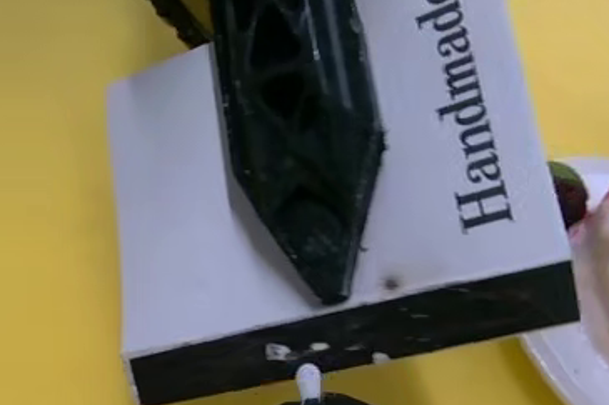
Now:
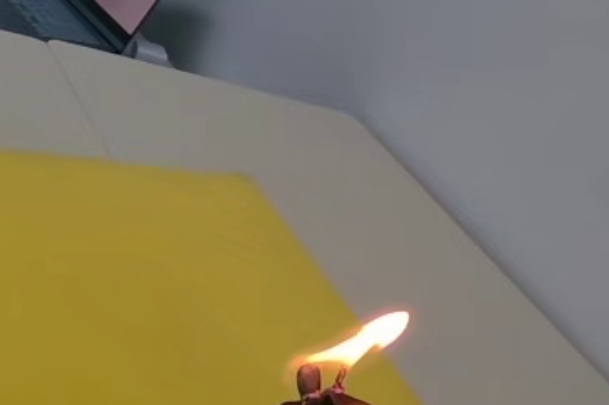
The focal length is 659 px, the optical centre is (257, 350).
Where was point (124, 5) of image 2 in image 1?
out of view
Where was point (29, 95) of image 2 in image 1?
out of view
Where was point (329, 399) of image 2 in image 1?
on the gripper
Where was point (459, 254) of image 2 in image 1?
out of view
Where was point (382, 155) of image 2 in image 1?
out of view
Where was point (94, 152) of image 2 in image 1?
out of view
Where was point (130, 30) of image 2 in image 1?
out of view
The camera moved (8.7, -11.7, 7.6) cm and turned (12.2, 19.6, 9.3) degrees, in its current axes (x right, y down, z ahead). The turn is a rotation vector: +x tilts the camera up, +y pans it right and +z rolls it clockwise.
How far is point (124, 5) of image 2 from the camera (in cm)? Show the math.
Match in image 1: out of view, so can't triangulate
Depth ≈ 103.0 cm
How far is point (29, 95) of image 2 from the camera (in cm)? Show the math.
Match in image 1: out of view, so can't triangulate
Depth ≈ 48.3 cm
